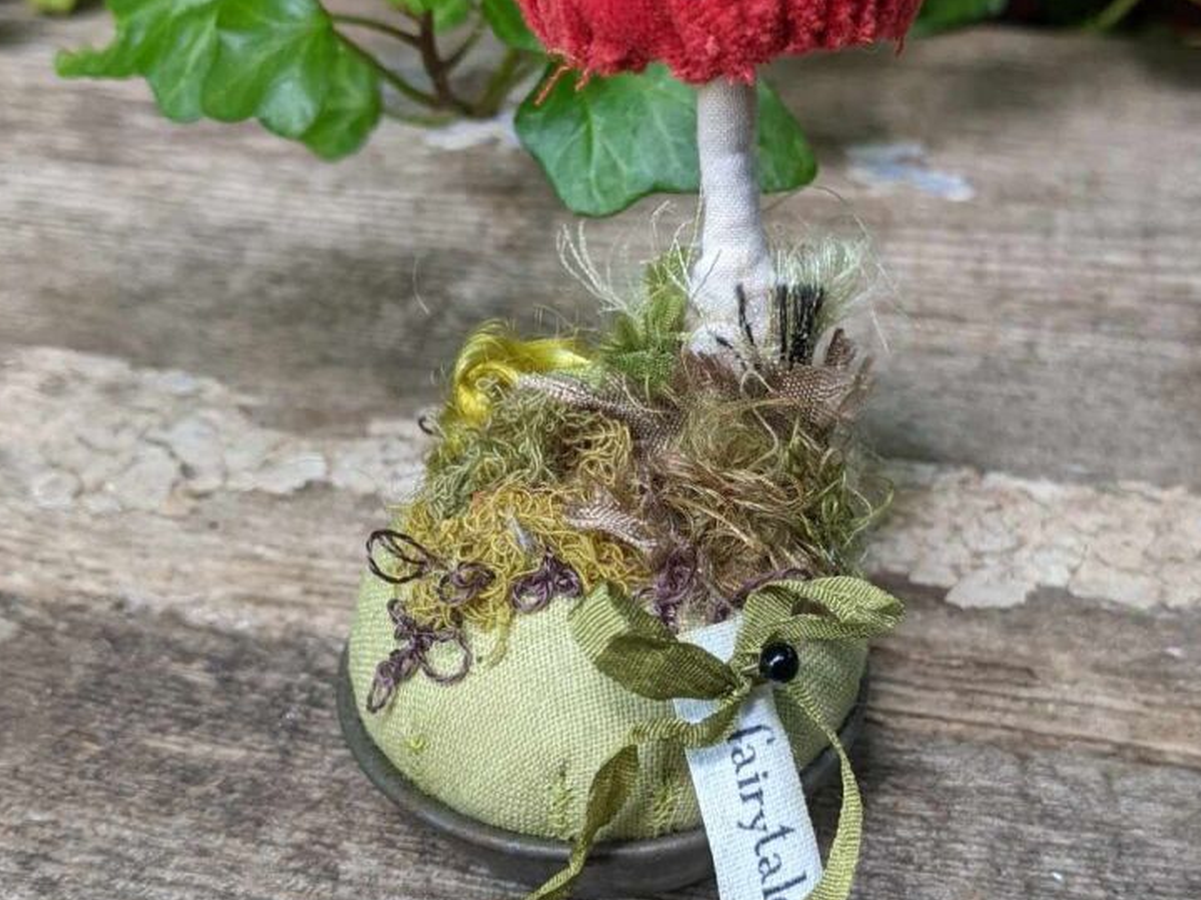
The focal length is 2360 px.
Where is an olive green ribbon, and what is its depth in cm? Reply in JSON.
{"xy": [620, 772], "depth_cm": 27.5}
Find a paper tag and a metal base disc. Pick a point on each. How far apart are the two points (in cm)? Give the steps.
Paper tag: at (752, 827), depth ≈ 27.9 cm
Metal base disc: at (552, 854), depth ≈ 28.4 cm
Gap in the image plane ≈ 2.4 cm
Depth gap = 28.4 - 27.9 = 0.5 cm
Distance = √(gap in the image plane² + depth gap²) = √(2.4² + 0.5²) = 2.5 cm
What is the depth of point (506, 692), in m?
0.283
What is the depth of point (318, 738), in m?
0.323
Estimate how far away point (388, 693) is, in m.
0.292
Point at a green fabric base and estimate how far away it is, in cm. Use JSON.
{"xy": [547, 722], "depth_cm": 28.1}
